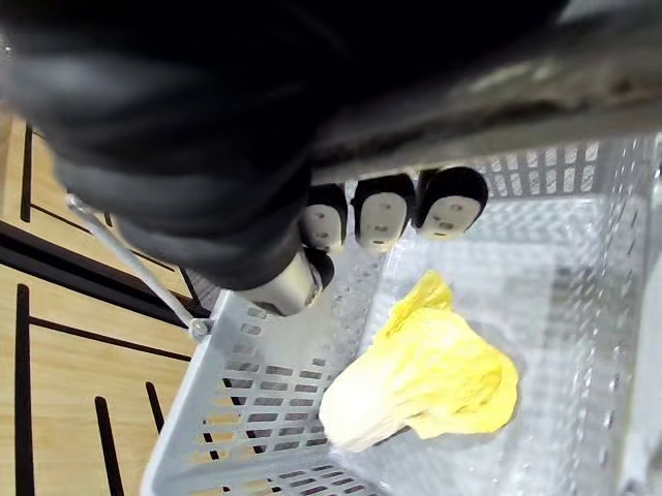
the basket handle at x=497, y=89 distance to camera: 45 mm
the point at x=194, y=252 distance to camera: 66 mm
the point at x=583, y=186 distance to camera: 254 mm
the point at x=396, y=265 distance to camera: 346 mm
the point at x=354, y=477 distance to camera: 284 mm
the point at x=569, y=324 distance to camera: 241 mm
